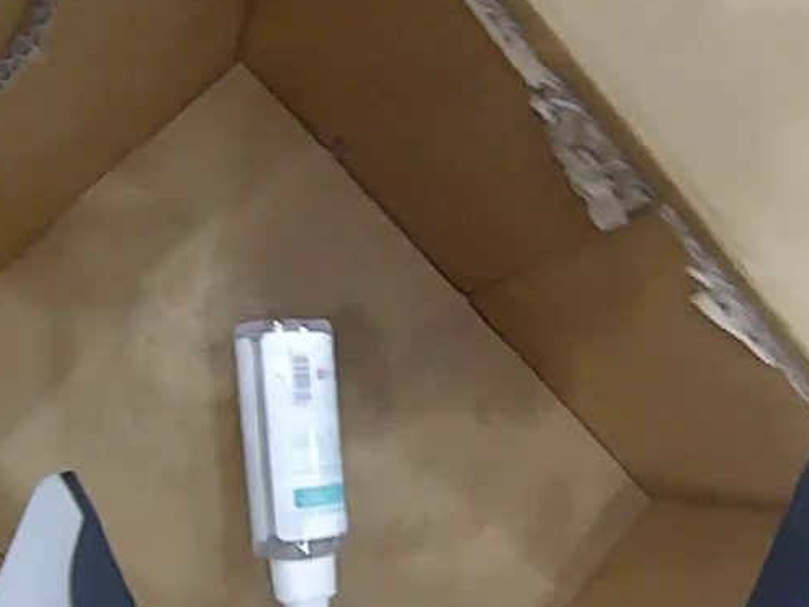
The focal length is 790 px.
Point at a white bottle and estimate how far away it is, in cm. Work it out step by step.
Location: (280, 355)
Opposite edges: (247, 493), (341, 485)
Span in pixels = √((341 - 247)² + (493 - 485)²) = 94 px
Physical span ≈ 3.6 cm
Distance from the camera = focal length × physical span / span in pixels = 790 × 3.6 / 94 = 30.3 cm
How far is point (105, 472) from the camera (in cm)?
32.1
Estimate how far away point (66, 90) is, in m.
0.23
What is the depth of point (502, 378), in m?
0.38
